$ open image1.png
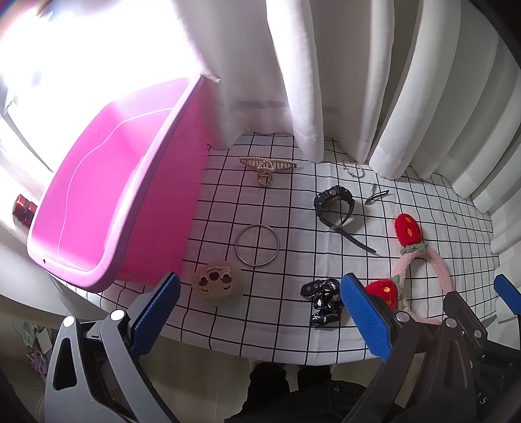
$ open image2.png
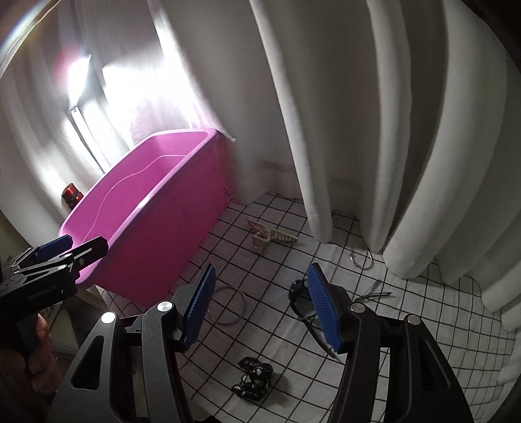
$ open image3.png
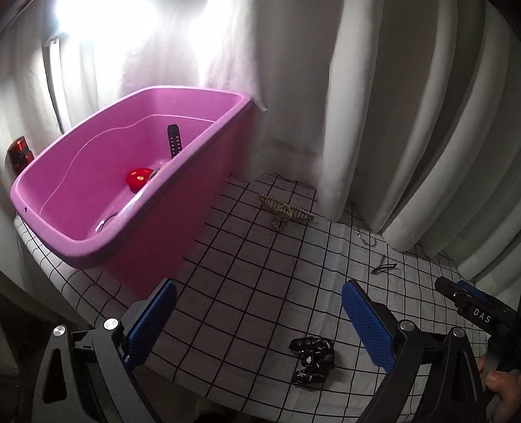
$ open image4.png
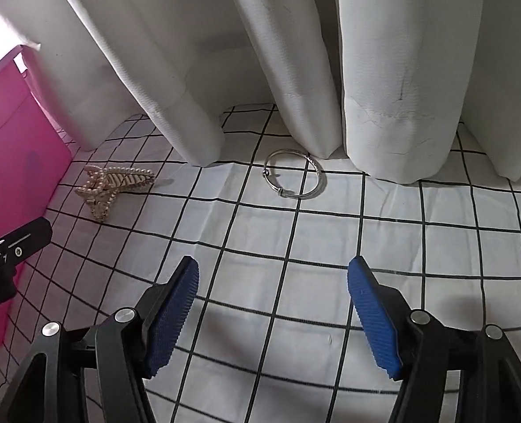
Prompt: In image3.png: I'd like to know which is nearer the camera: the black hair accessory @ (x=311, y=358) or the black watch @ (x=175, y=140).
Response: The black hair accessory.

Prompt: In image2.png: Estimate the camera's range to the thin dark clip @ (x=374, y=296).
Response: 28.3 cm.

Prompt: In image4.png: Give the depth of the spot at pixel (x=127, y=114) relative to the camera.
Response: 33.0 cm.

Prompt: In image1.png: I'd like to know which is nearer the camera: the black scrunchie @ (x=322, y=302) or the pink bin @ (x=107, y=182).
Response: The black scrunchie.

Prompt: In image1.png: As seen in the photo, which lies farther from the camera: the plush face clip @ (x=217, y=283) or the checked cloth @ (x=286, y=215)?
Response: The checked cloth.

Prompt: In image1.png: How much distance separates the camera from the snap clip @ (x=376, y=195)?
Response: 34.9 cm.

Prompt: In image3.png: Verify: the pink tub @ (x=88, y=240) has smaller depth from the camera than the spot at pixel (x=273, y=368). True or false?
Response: True.

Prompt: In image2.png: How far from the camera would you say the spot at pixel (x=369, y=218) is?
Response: 29.6 cm.

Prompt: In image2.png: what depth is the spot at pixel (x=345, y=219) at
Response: 39.3 cm.

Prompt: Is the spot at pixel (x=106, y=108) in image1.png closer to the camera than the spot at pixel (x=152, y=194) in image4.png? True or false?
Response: False.

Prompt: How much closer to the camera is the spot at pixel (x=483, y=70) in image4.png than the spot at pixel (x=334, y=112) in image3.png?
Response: 16.3 cm.

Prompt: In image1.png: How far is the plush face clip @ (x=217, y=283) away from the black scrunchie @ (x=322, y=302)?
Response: 14.5 cm.

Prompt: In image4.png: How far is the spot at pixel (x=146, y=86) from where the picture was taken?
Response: 17.0 cm.

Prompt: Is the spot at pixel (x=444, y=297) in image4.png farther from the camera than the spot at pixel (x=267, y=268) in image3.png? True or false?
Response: False.

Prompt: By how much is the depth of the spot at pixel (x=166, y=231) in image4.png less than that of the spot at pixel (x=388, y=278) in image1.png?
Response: 4.2 cm.

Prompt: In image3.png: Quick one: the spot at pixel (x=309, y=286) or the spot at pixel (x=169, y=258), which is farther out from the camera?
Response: The spot at pixel (x=309, y=286).

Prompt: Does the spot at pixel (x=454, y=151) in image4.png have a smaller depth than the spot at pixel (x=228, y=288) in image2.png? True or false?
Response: True.

